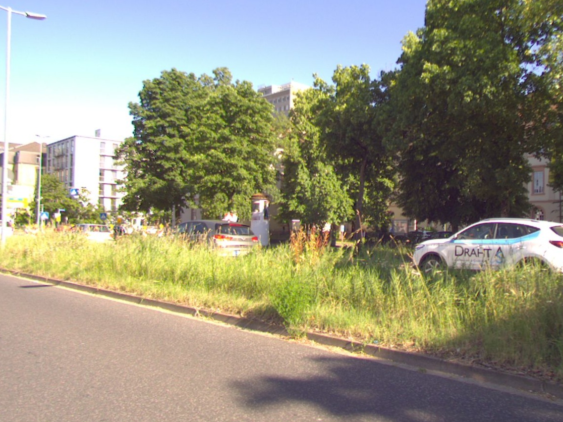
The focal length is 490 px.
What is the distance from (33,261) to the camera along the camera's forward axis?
14.9m

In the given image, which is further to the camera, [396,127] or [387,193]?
[387,193]

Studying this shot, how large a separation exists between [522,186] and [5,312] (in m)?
19.7

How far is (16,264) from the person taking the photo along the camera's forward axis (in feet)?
50.9

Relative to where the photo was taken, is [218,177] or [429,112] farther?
[218,177]

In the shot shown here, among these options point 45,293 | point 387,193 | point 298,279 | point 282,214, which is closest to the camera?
point 298,279

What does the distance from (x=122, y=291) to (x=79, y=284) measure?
2.06m

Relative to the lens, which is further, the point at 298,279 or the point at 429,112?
the point at 429,112

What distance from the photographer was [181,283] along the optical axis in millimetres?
9296

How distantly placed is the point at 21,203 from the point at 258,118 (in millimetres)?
39351

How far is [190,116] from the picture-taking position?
161ft

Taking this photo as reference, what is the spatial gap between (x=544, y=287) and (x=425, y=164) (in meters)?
29.6

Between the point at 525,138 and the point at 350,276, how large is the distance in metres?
17.2

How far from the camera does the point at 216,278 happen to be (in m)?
9.33

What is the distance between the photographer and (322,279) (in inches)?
288

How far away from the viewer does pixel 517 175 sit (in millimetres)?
20035

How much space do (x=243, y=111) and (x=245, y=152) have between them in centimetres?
323

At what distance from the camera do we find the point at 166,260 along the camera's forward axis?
39.0 feet

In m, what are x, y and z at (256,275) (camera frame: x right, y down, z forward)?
(-0.36, 0.98, 7.79)

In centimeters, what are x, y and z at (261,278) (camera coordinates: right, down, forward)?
(-28, 100, 769)

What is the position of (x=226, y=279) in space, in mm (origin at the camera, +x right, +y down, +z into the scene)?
(-895, 1101, 8365)

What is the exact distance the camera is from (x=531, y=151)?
65.3ft

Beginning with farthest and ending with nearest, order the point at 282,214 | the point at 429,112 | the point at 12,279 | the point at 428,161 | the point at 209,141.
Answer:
1. the point at 282,214
2. the point at 209,141
3. the point at 428,161
4. the point at 429,112
5. the point at 12,279
